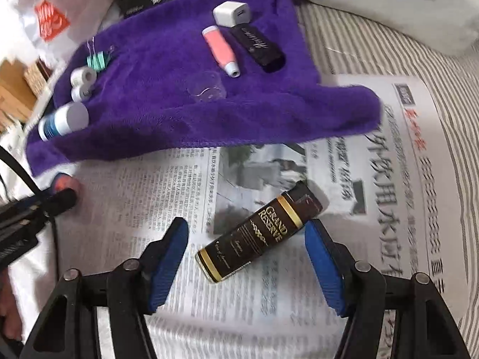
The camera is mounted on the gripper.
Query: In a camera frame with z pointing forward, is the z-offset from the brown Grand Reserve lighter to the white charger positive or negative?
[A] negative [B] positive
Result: [B] positive
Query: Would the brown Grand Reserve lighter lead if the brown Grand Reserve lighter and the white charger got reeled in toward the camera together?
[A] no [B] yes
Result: [B] yes
